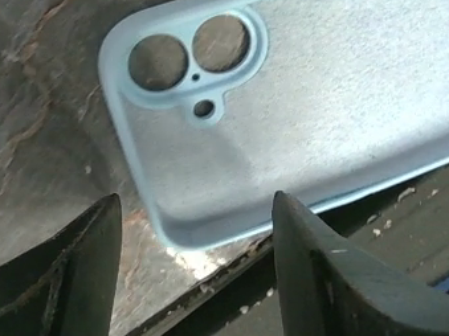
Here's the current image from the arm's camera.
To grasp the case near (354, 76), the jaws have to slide right.
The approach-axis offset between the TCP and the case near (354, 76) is 3.7 cm.
